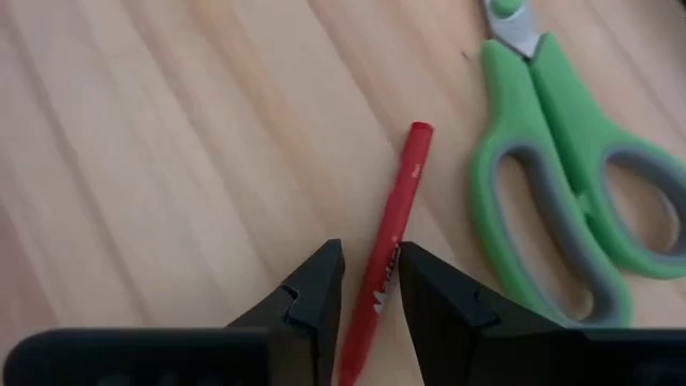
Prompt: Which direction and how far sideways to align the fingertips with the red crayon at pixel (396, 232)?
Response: Right: 0.006 m

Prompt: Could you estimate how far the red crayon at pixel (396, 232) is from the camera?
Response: Around 0.105 m

